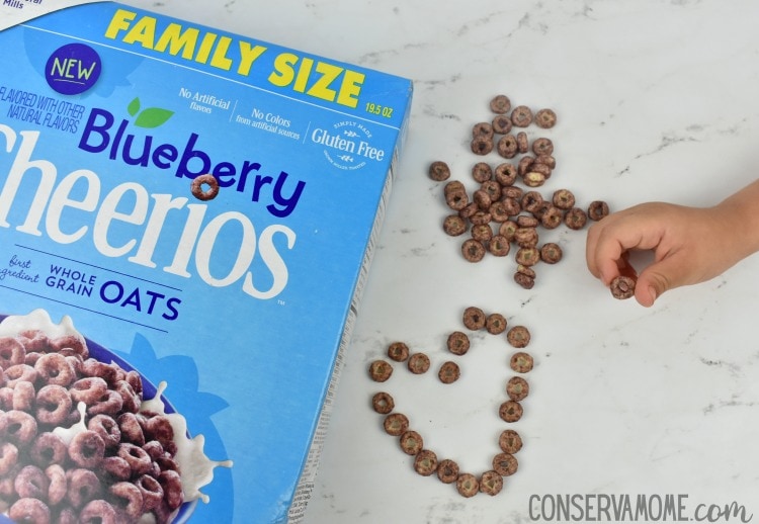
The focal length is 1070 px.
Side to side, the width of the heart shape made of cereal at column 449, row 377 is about 96 mm.
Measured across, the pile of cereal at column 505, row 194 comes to 110 mm.
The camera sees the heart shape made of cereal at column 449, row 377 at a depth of 593 mm.
